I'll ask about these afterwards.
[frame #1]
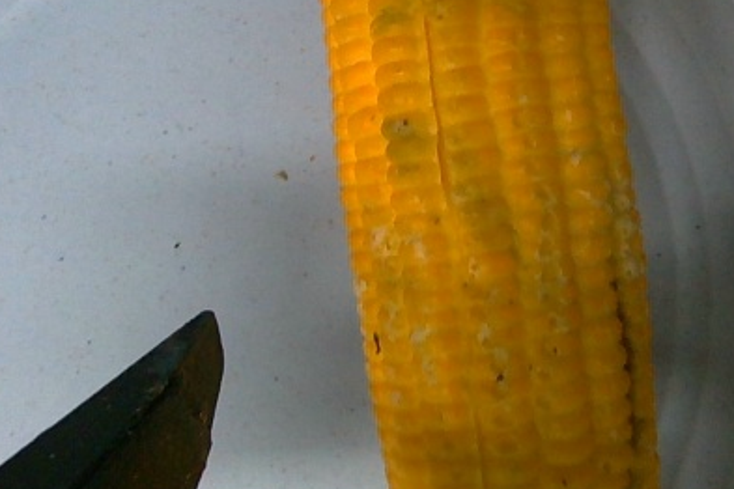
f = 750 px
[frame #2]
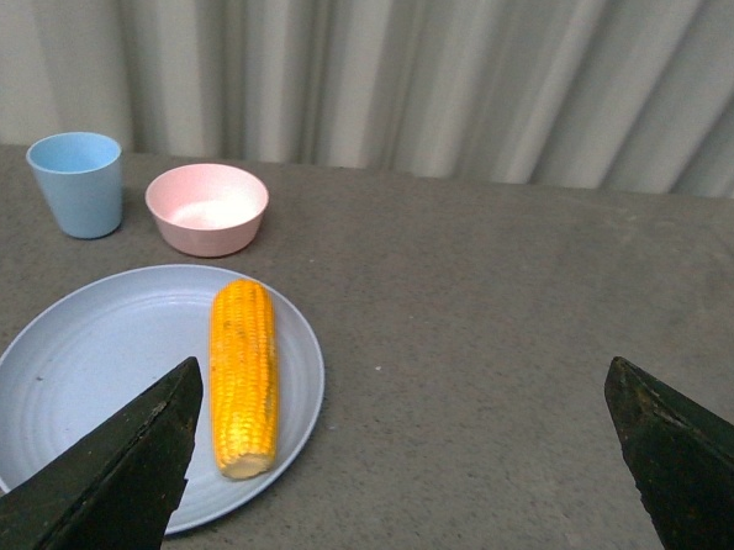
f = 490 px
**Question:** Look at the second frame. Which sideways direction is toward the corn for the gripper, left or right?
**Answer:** Left

